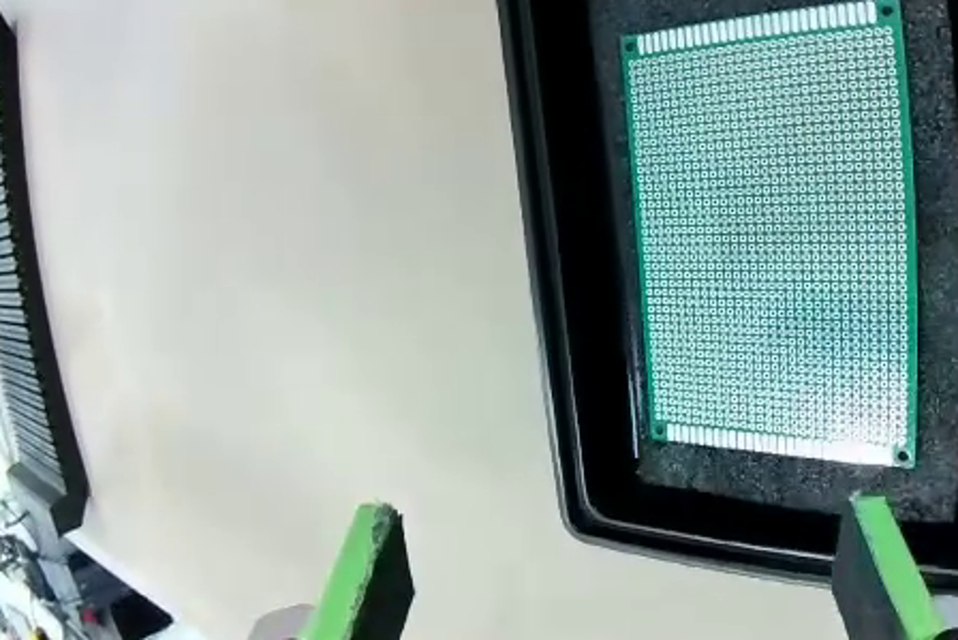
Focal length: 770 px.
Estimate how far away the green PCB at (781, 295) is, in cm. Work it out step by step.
True size ≈ 12.0 cm
Opposite edges: (760, 16), (793, 454)
Size in the image = sqrt((793 - 760)^2 + (454 - 16)^2) = 439 px
Distance = focal length * true size / size in the image = 770 * 12.0 / 439 = 21.0 cm
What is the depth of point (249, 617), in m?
0.456
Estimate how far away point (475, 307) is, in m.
0.278
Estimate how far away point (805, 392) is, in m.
0.204
